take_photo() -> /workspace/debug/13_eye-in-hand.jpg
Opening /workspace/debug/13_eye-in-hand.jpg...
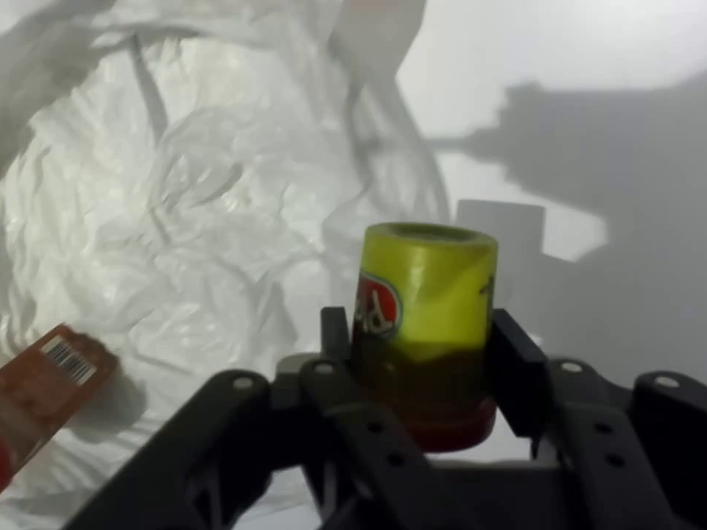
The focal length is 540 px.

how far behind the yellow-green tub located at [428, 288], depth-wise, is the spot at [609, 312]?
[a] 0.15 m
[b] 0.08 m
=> a
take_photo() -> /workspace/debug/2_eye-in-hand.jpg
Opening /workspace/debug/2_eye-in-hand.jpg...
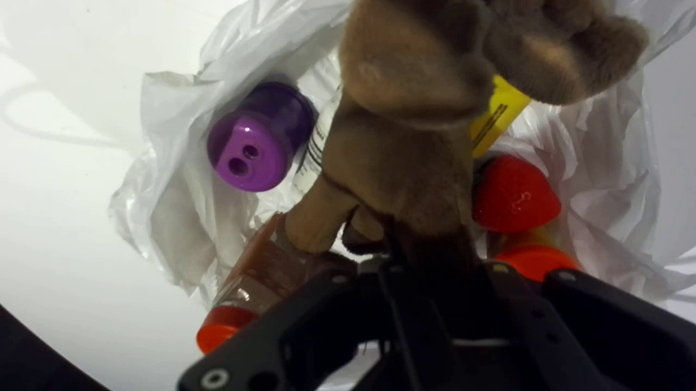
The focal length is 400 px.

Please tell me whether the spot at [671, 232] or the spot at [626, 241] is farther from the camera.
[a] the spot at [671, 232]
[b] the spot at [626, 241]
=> a
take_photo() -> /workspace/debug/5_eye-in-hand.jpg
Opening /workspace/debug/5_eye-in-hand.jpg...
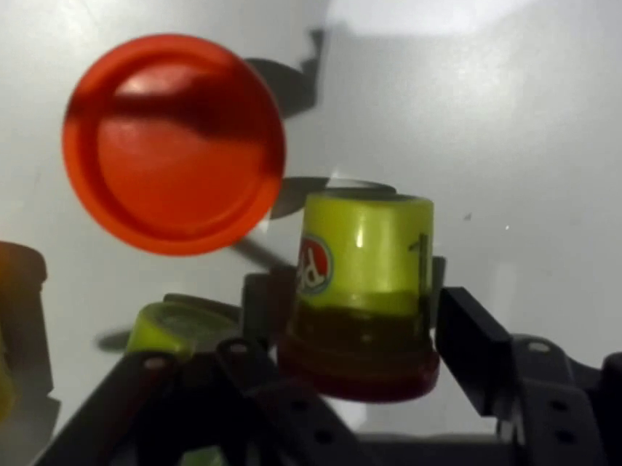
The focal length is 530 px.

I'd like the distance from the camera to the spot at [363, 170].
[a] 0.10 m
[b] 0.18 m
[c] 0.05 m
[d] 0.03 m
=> b
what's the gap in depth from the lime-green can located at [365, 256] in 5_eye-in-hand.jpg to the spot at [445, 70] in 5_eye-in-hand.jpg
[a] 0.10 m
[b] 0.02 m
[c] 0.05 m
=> b
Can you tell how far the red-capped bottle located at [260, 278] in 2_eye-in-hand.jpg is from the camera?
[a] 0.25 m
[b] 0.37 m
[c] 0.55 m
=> a
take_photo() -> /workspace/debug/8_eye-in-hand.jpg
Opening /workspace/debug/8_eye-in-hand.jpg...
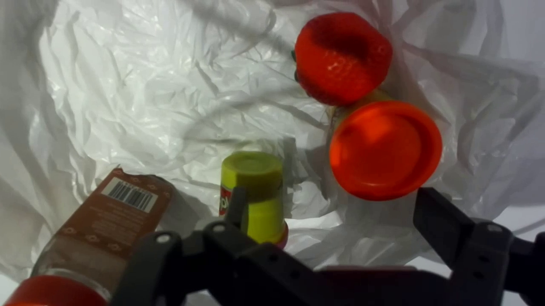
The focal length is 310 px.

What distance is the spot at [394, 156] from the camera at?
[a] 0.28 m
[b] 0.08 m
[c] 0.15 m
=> c
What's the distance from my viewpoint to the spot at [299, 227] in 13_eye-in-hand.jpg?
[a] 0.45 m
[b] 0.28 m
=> b
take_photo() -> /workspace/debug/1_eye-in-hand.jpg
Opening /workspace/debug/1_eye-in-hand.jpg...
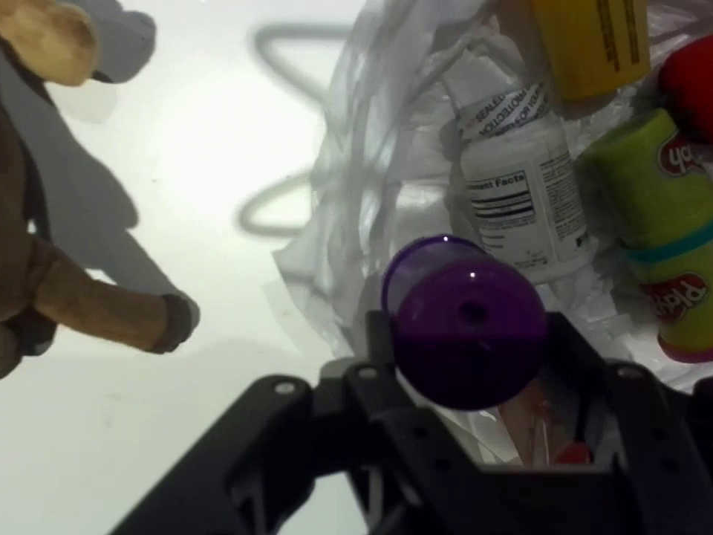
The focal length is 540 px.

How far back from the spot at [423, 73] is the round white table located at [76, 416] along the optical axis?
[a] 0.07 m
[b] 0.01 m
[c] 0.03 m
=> a
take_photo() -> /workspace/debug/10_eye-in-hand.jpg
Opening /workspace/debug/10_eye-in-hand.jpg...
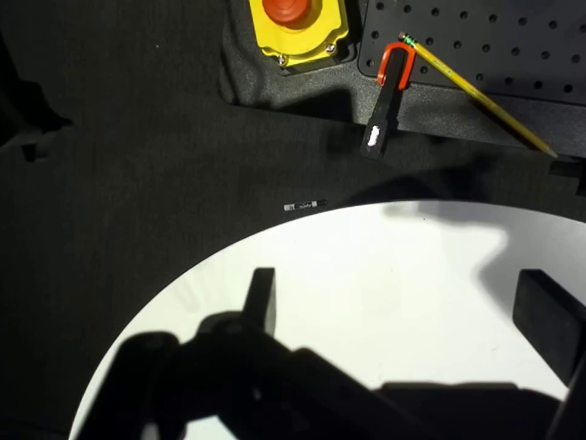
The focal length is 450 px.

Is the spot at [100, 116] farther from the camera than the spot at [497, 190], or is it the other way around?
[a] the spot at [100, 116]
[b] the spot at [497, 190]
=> a
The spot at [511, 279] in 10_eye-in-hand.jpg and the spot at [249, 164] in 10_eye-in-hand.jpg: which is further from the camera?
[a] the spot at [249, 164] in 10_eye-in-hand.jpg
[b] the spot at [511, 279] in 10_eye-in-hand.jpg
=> a
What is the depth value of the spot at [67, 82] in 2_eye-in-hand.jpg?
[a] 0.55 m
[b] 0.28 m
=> b
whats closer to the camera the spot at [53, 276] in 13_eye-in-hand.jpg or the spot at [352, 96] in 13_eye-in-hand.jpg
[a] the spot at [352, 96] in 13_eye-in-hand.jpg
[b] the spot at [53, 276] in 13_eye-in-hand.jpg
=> a
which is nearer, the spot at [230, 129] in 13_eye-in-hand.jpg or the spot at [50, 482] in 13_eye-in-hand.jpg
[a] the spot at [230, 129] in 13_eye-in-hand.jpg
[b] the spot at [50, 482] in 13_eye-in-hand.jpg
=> a
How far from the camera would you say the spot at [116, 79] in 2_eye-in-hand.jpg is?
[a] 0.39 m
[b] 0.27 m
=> b
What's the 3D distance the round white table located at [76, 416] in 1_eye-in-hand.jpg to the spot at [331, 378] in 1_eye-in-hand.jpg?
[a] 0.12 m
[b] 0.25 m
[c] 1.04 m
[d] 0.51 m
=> b
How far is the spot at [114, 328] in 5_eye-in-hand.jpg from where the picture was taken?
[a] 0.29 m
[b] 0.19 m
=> b
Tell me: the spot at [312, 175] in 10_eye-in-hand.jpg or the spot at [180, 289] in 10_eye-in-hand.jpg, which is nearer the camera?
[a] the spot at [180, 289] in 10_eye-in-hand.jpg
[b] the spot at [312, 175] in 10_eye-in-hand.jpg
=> a
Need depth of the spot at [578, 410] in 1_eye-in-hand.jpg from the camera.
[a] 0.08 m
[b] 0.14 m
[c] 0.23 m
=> b
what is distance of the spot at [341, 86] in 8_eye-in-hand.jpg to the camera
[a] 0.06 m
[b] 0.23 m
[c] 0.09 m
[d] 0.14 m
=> d
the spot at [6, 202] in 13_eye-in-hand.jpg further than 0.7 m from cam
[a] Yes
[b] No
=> b
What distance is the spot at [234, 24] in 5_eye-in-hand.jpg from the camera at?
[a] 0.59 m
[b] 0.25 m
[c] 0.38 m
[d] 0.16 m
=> d
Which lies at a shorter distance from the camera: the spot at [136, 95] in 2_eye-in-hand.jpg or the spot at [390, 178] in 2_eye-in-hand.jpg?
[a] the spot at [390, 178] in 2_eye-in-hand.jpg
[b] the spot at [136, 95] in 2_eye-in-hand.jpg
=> a
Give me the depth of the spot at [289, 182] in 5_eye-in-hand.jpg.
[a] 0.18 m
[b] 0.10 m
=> a
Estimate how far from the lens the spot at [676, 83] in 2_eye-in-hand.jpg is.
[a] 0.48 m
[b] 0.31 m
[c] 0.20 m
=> c
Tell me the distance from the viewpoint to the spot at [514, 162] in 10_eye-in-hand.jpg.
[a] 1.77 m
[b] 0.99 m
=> b
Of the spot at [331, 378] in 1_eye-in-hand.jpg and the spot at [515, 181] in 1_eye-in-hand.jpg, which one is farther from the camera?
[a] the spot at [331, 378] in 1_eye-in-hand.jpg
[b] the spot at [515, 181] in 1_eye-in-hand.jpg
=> b
